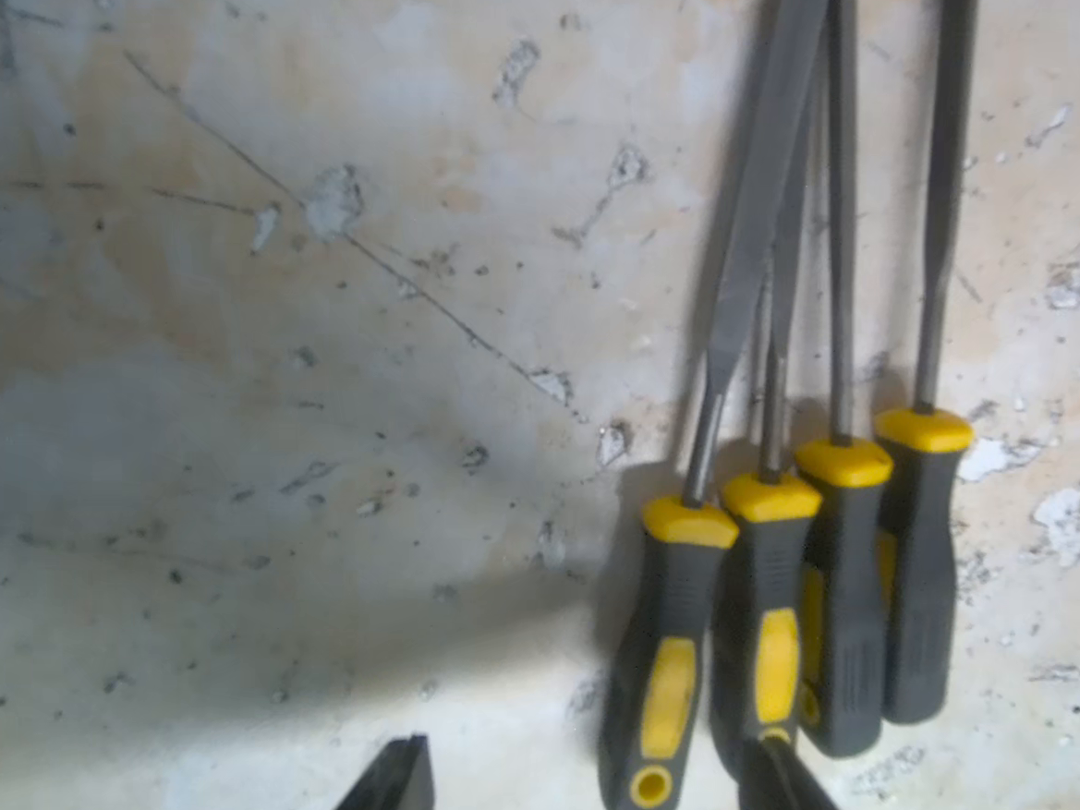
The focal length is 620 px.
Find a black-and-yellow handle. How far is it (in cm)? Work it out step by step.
Pixel: (923, 440)
Opposite edges: (923, 414), (932, 715)
Span in pixels = √((932 − 923)² + (715 − 414)²) = 301 px
True span ≈ 5.8 cm
Depth = focal length × true span / span in pixels = 620 × 5.8 / 301 = 11.9 cm
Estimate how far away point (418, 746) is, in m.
0.087
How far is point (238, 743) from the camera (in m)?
0.110
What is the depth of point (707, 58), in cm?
10.2
